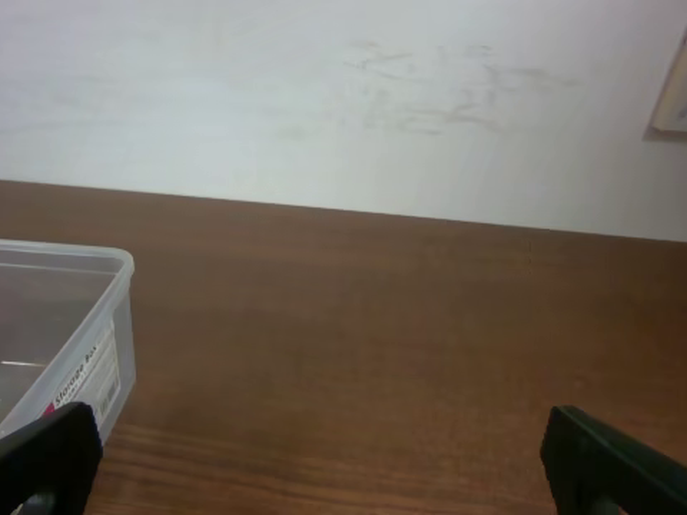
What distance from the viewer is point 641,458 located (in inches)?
2.83

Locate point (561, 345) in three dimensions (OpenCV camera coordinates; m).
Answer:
(0.188, 0.076, 0.413)

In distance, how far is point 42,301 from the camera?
0.30 m

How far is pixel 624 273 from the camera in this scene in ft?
1.77

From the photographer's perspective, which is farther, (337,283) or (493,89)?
(493,89)

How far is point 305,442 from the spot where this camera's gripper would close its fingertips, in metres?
0.22

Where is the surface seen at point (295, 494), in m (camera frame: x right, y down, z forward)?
(-0.028, 0.137, 0.267)

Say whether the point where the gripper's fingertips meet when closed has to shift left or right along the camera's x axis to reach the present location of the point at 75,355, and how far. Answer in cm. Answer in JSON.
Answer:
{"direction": "left", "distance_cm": 12.2}

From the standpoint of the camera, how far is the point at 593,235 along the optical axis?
626 millimetres

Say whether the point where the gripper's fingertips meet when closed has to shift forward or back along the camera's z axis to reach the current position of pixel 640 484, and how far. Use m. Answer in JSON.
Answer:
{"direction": "back", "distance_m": 0.025}

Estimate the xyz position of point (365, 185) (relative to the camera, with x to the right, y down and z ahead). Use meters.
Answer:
(0.029, -0.096, 0.621)

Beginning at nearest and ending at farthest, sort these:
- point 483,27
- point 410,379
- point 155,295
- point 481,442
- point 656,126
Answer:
point 481,442
point 410,379
point 155,295
point 483,27
point 656,126

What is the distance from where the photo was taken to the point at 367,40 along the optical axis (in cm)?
53.8

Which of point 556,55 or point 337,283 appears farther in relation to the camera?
point 556,55

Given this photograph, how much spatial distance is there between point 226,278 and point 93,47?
1.142 ft

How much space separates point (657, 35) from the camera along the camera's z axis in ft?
1.70

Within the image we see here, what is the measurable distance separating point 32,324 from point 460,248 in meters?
0.44

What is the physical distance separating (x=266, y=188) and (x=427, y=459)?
42.8 cm

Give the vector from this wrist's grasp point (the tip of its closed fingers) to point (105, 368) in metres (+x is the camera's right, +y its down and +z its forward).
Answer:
(-0.131, 0.029, 0.163)

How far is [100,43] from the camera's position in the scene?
54.6 centimetres

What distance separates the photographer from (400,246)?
55.2 centimetres

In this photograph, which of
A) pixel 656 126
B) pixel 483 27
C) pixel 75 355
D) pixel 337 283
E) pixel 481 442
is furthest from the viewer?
pixel 656 126

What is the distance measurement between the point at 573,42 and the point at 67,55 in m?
0.60

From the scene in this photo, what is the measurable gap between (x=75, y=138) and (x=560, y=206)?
650mm

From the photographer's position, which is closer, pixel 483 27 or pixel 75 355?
pixel 75 355

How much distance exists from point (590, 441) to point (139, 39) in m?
0.62

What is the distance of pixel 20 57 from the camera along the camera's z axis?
0.55m
